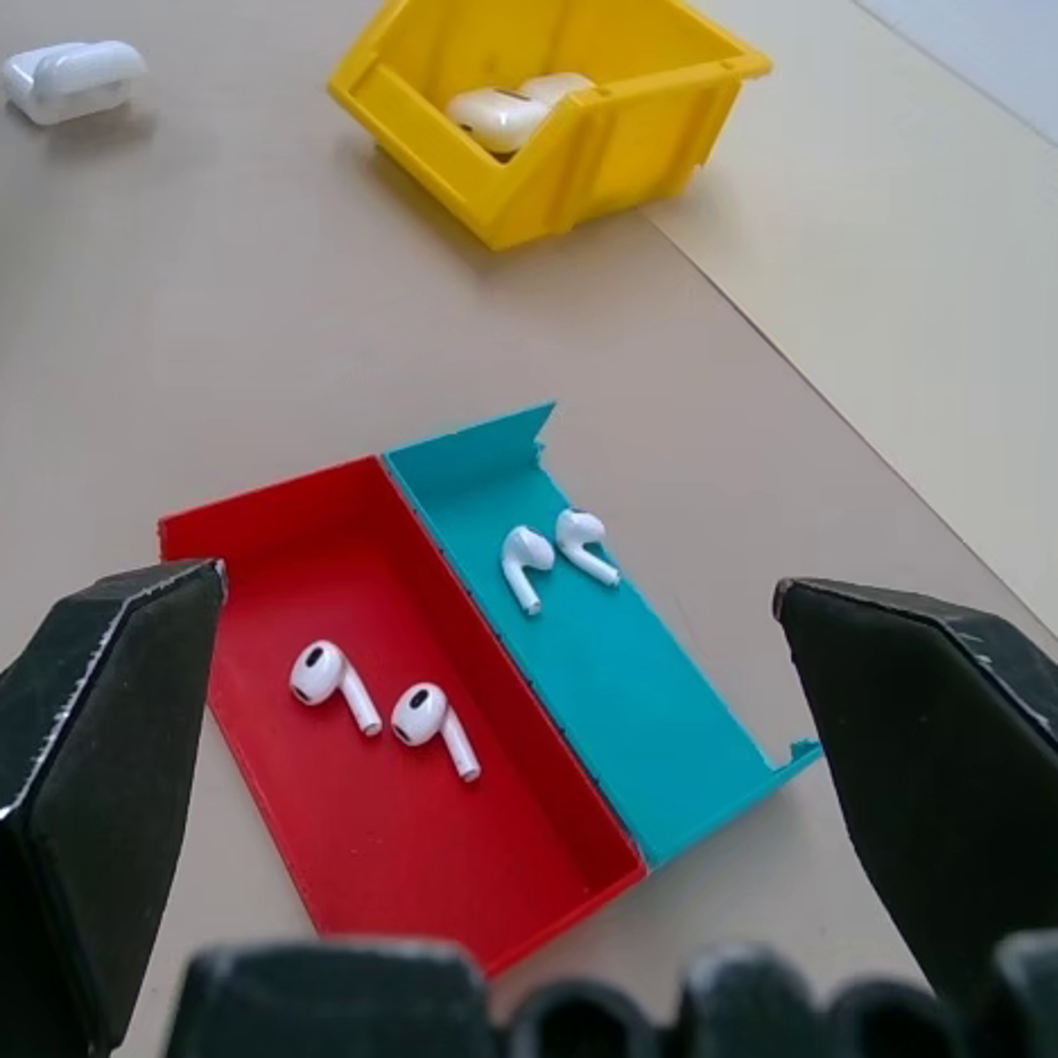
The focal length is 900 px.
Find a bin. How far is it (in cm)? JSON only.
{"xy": [625, 141], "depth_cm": 40.4}
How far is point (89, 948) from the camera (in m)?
0.063
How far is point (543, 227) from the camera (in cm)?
41.3
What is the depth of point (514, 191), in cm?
37.9
